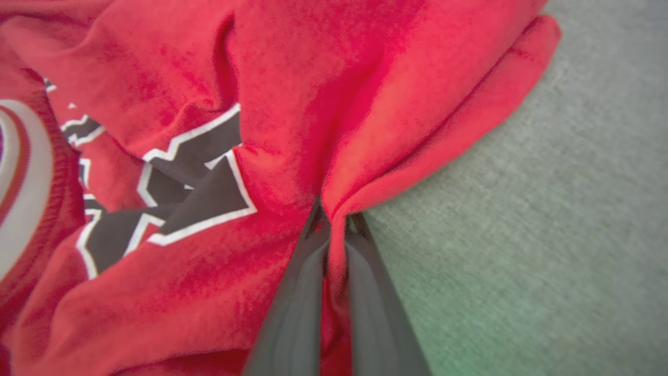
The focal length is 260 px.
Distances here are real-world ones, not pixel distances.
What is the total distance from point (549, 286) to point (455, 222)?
36 millimetres

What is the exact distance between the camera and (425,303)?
0.086 meters

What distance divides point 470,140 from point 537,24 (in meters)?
0.052

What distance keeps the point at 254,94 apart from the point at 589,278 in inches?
5.03

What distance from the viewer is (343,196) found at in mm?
86

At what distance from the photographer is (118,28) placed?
9.7 centimetres

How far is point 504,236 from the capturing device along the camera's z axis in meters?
0.085

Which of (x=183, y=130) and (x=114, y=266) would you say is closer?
(x=114, y=266)

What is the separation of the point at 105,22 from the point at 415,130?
0.128 metres

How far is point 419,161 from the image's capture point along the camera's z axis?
0.089 m

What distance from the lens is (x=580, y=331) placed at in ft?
0.256

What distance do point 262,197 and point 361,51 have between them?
62mm

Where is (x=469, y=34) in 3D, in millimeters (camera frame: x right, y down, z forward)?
(46, -50, 83)

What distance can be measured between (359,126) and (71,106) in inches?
4.51

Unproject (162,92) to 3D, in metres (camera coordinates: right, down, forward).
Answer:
(-0.068, -0.037, 0.100)

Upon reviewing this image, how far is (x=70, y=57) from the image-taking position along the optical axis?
92mm

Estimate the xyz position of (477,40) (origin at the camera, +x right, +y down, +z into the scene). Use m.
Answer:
(0.048, -0.048, 0.084)

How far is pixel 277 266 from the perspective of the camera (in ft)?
0.282

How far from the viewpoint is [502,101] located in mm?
91
